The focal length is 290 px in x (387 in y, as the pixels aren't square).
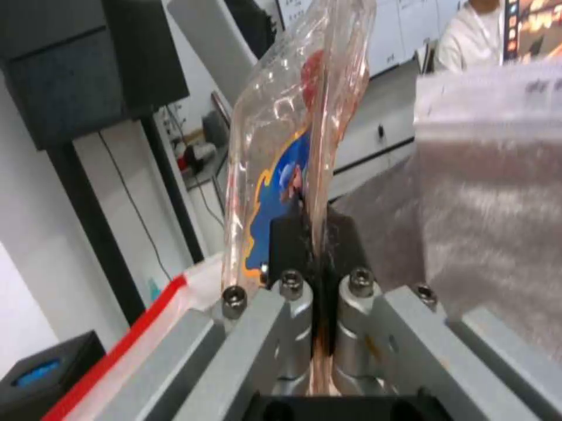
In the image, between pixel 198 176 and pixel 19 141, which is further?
pixel 198 176

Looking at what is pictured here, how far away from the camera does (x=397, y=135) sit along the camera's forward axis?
2966 millimetres

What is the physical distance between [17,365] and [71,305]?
131 mm

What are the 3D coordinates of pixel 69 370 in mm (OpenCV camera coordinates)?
(-432, 247, 589)

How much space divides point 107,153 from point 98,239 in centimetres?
35.5

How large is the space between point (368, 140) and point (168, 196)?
86.09 inches

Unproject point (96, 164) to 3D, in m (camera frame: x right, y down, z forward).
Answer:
(-0.597, -0.115, 0.934)

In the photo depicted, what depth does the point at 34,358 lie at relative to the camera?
0.650 m

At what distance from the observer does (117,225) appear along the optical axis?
1000 millimetres

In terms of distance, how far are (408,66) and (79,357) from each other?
3.022 metres

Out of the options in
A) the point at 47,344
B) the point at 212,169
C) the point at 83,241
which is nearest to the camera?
the point at 47,344

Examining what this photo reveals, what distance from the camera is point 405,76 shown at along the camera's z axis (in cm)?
280.0

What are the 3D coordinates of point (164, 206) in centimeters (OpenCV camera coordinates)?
(-55.6, -1.7, 138.6)

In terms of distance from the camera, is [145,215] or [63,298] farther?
[145,215]

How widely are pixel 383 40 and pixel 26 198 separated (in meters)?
2.665

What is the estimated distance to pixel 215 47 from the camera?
141.1 centimetres

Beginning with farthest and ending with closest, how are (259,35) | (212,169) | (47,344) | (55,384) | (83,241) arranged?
(212,169) > (259,35) > (83,241) > (47,344) > (55,384)

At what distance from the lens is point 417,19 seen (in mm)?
2550

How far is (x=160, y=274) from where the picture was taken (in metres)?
1.219

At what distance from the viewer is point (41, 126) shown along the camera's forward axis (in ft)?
2.142

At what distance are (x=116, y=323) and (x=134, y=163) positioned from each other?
1.780 ft

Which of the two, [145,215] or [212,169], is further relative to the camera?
[212,169]

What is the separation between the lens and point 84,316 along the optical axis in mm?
771
